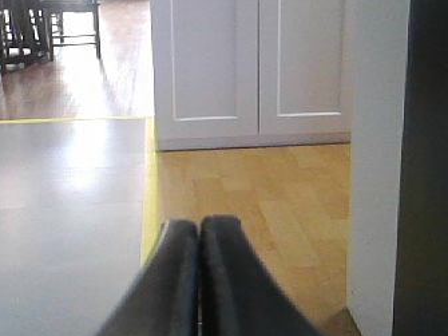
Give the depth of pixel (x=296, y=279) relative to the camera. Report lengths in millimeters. 1952
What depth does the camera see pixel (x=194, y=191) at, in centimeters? 254.5
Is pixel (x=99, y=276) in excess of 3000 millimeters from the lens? no
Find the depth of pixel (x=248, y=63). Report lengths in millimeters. 2857
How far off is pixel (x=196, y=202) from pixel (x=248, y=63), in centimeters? 74.1
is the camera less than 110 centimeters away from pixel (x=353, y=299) no
